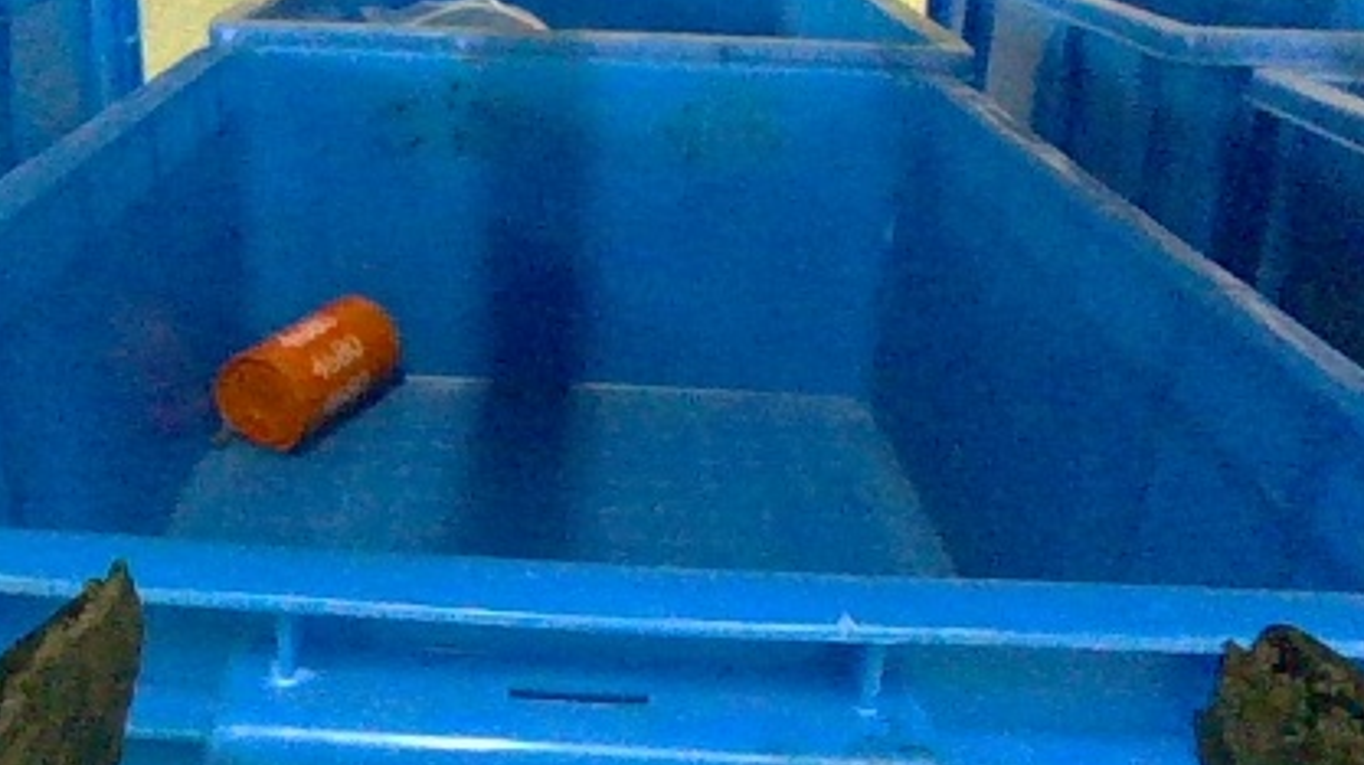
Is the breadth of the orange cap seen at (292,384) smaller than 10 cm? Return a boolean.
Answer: true
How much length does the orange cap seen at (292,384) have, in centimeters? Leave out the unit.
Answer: 8.9
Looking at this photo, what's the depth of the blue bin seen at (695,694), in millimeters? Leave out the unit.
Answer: 188
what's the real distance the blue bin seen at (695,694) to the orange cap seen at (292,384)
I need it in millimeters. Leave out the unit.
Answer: 376
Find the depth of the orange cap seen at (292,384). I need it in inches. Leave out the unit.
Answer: 21.4
